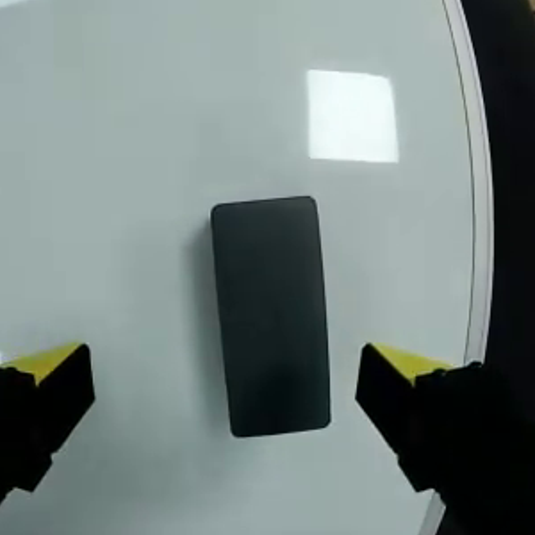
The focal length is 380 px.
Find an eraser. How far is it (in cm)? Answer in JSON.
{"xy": [271, 311], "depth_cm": 15.3}
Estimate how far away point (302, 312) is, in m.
0.152
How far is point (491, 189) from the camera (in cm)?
19.5
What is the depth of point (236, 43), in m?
0.206
